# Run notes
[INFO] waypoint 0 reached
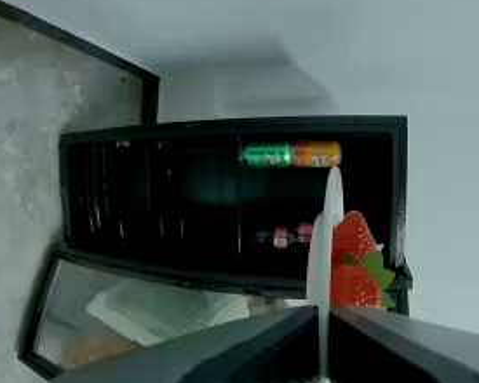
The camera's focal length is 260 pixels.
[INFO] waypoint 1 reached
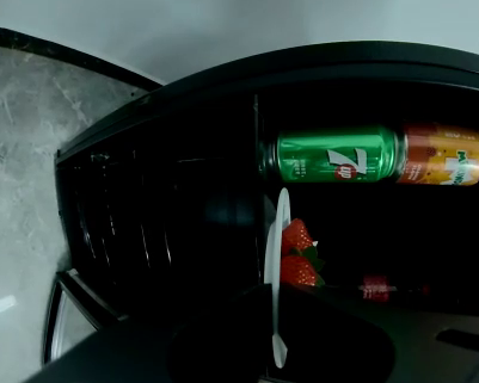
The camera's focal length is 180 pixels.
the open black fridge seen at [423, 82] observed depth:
7.3 centimeters.
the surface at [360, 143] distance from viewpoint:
12.9 centimeters.
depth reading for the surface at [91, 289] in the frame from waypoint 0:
97.3 centimeters.
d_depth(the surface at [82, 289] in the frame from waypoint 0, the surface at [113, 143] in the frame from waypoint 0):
13.4 centimeters.
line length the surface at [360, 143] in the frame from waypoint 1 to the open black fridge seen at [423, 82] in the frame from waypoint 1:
6.9 centimeters.
